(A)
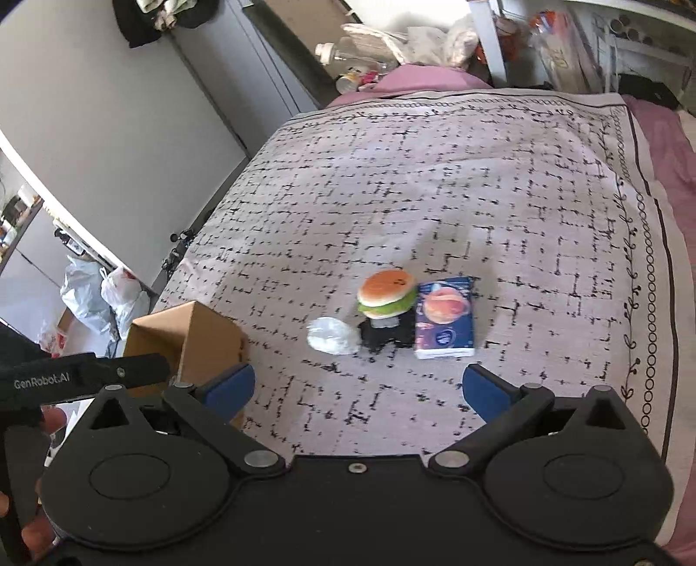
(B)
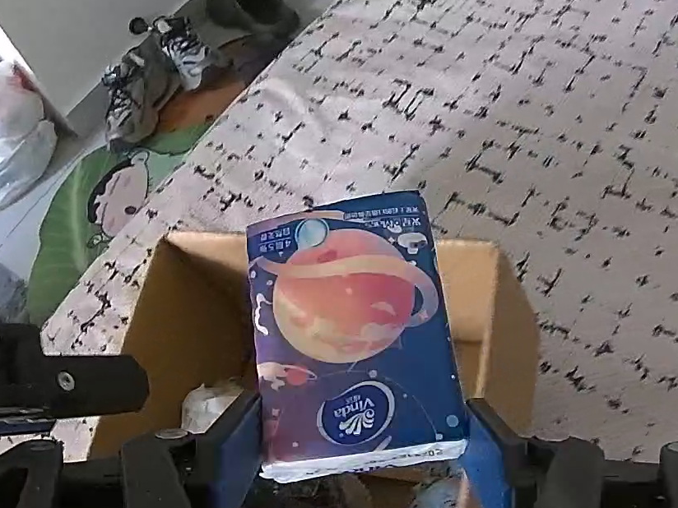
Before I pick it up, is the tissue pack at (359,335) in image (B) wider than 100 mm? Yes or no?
no
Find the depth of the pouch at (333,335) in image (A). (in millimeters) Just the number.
294
